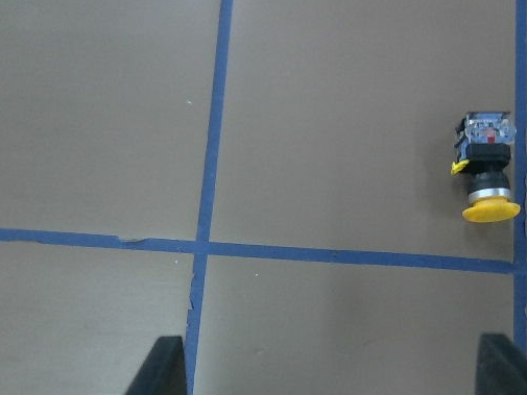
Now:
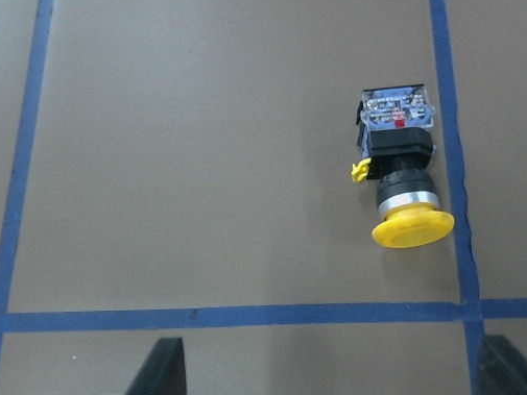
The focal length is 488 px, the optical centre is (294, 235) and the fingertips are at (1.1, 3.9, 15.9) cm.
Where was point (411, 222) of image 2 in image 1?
[494, 208]
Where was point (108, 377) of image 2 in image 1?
[279, 290]
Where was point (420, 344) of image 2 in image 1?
[483, 286]
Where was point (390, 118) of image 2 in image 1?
[485, 135]
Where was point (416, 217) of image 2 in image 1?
[498, 205]
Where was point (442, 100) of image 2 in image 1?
[517, 119]
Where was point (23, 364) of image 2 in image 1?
[222, 276]
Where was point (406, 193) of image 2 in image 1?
[491, 188]
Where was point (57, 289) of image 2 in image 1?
[243, 228]
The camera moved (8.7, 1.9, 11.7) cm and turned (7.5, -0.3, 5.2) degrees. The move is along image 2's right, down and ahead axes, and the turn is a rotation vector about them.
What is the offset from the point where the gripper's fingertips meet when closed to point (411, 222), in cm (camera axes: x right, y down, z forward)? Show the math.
In image 1: (494, 208)
Lens distortion: small
Without the rotation = (494, 208) rotated by (-7.5, 0.3, -5.2) degrees = (496, 254)
Shift in x = 496 - 411 = 85 px
Pixels from centre = 496 - 294 = 202 px
Depth = (focal length * move right - pixels from centre * move ahead) / shift = (488 * 8.7 - 202 * 11.7) / 85 = (4245.6 - 2363.4) / 85 = 1882.2 / 85 = 22.1 cm
Right of the camera = (x - centre x) * depth / focal length = (411 - 294) * 22.1 / 488 = 5.3 cm
Down from the camera = (y - centre y) * depth / focal length = (222 - 235) * 22.1 / 488 = -0.6 cm
From the fingertips = (right, down, depth) - fingertips = (5.3, -0.6, 22.1) - (1.1, 3.9, 15.9) = (4.2, -4.5, 6.2) cm
Would closing now pinch that exact spot? no
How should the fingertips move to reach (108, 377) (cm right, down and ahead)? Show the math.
In image 1: (279, 290)
Lens distortion: small
Without the rotation = (279, 290) rotated by (-7.5, 0.3, -5.2) degrees = (289, 357)
Shift in x = 289 - 108 = 181 px
Pixels from centre = 289 - 294 = -5 px
Depth = (focal length * move right - pixels from centre * move ahead) / shift = (488 * 8.7 - (-5) * 11.7) / 181 = (4245.6 - (-58.5)) / 181 = 4304.1 / 181 = 23.8 cm
Right of the camera = (x - centre x) * depth / focal length = (108 - 294) * 23.8 / 488 = -9.1 cm
Down from the camera = (y - centre y) * depth / focal length = (377 - 235) * 23.8 / 488 = 6.9 cm
From the fingertips = (right, down, depth) - fingertips = (-9.1, 6.9, 23.8) - (1.1, 3.9, 15.9) = (-10.2, 3.0, 7.9) cm
Would closing now pinch that exact spot? no
